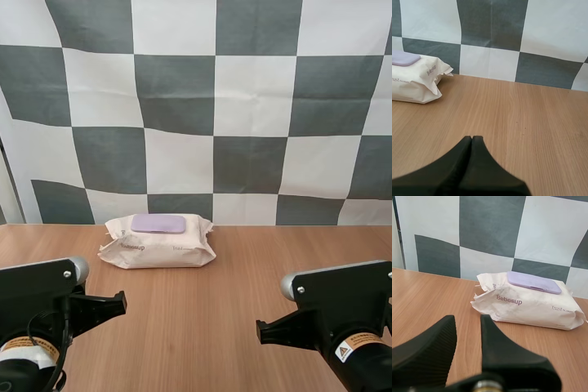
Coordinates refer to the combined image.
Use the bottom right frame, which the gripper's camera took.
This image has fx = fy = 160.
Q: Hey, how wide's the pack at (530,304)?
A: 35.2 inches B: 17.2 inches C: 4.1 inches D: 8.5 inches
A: C
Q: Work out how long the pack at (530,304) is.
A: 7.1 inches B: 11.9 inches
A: A
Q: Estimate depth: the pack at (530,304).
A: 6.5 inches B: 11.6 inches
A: B
